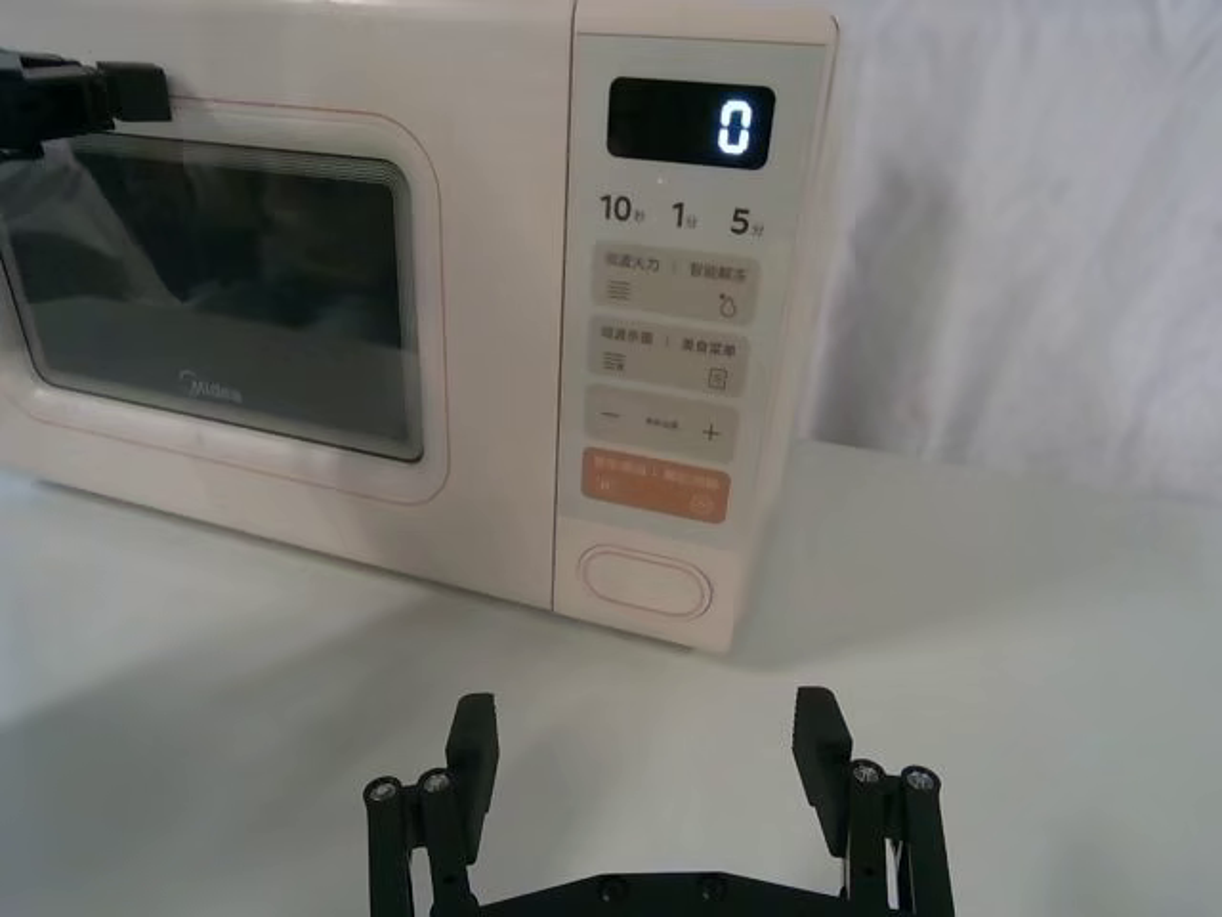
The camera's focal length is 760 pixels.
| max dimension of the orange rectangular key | 0.057 meters. |
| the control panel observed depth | 0.314 meters. |
